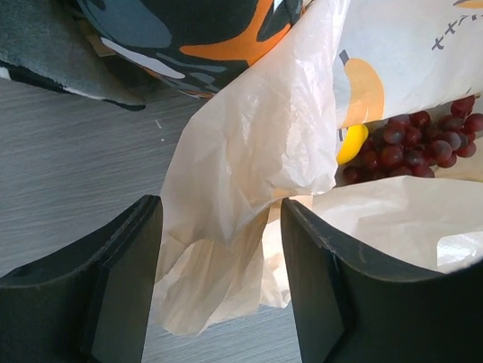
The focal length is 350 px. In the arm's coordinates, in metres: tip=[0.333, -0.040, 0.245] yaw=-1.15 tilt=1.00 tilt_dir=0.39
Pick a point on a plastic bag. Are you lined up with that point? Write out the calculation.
Plastic bag: pixel (256, 148)
Going straight down, the gripper lands at: (220, 204)
Gap right in the picture ≈ 0.012 m
Gap up in the picture ≈ 0.021 m
Picture right, in the arm's axes = (cos(yaw), sin(yaw)) = (cos(-1.15), sin(-1.15)) = (0.408, -0.913)
Picture up, in the arm's axes = (-sin(yaw), cos(yaw)) = (0.913, 0.408)
Move = gap right · picture right + gap up · picture up = 0.012 · (0.408, -0.913) + 0.021 · (0.913, 0.408) = (0.024, -0.002) m
Target = tip + move = (0.333, -0.040) + (0.024, -0.002) = (0.357, -0.042) m
Length of the move = √(0.024² + (-0.002)²) = 0.024 m
Lined up (within 0.02 m)? 0.024 ≥ 0.02, so no
